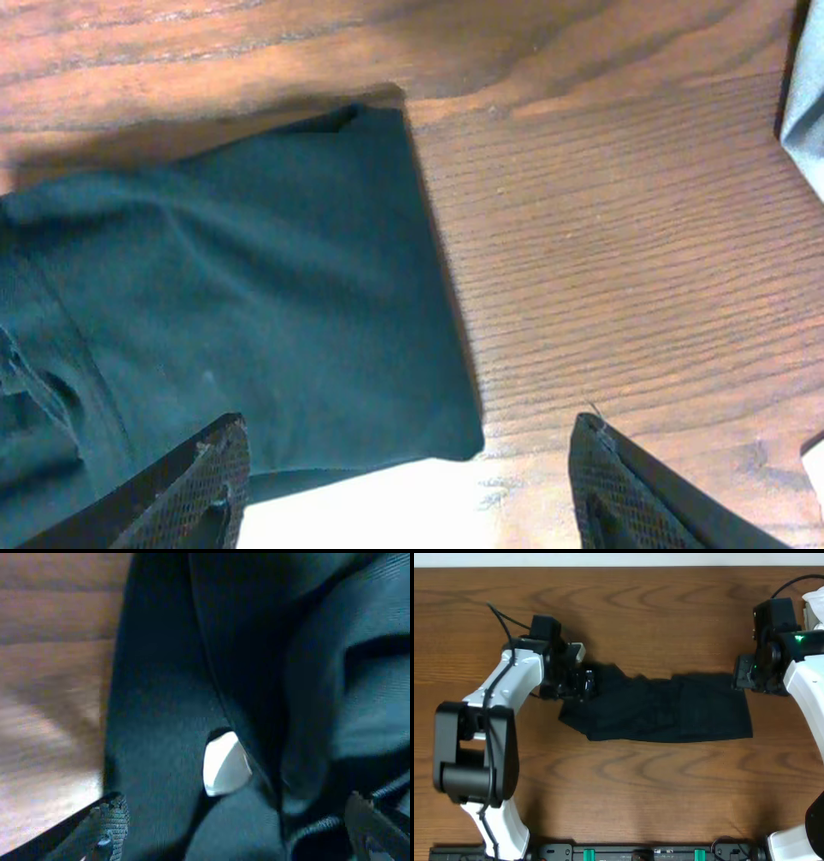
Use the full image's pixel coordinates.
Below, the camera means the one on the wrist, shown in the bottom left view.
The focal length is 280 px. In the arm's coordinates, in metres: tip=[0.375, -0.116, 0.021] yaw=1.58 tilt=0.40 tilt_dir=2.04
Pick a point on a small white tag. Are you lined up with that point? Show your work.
Small white tag: pixel (226, 763)
Going straight down, the gripper lands at: (215, 773)
Offset right in the image ≈ 0.005 m
Offset up in the image ≈ 0.003 m
Image right, in the arm's axes = (cos(yaw), sin(yaw)) = (cos(1.58), sin(1.58)) = (-0.009, 1.000)
Image up, in the arm's axes = (-sin(yaw), cos(yaw)) = (-1.000, -0.009)
Move = offset right · image right + offset up · image up = 0.005 · (-0.009, 1.000) + 0.003 · (-1.000, -0.009) = (-0.003, 0.005) m
Goal = tip + move = (0.375, -0.116) + (-0.003, 0.005) = (0.372, -0.111) m
Distance to move = √((-0.003)² + 0.005²) = 0.006 m
Lined up (within 0.02 m)? 0.006 < 0.02, so yes
